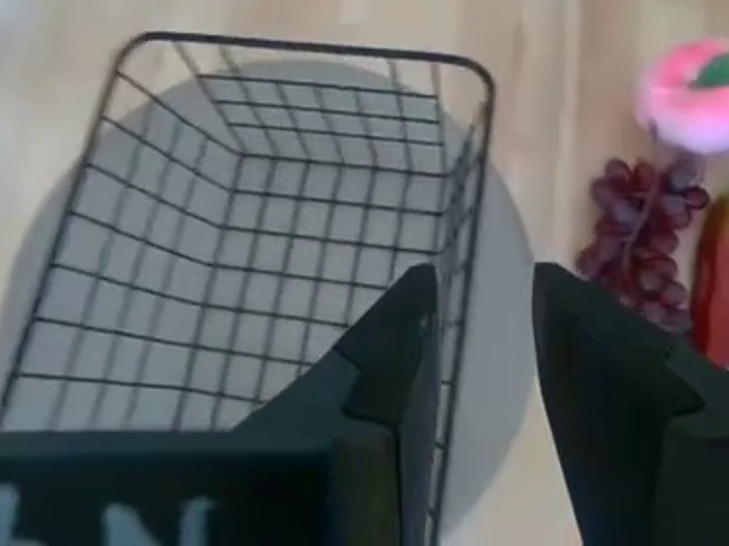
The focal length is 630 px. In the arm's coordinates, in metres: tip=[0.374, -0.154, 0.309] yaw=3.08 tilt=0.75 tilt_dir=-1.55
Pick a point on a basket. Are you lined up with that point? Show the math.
Basket: at (271, 216)
Where the gripper would land if lowered straight down: (479, 414)
Error right in the picture ≈ -0.146 m
Error up in the picture ≈ 0.136 m
Picture right, in the arm's axes = (cos(yaw), sin(yaw)) = (cos(3.08), sin(3.08)) = (-0.998, 0.062)
Picture up, in the arm's axes = (-sin(yaw), cos(yaw)) = (-0.062, -0.998)
Move = error right * picture right + error up * picture up = -0.146 * (-0.998, 0.062) + 0.136 * (-0.062, -0.998) = (0.137, -0.145) m
Goal = tip + move = (0.374, -0.154) + (0.137, -0.145) = (0.511, -0.299) m
Length of the move = sqrt(0.137^2 + (-0.145)^2) = 0.199 m
Lined up (within 0.02 m)? 0.199 >= 0.02, so no
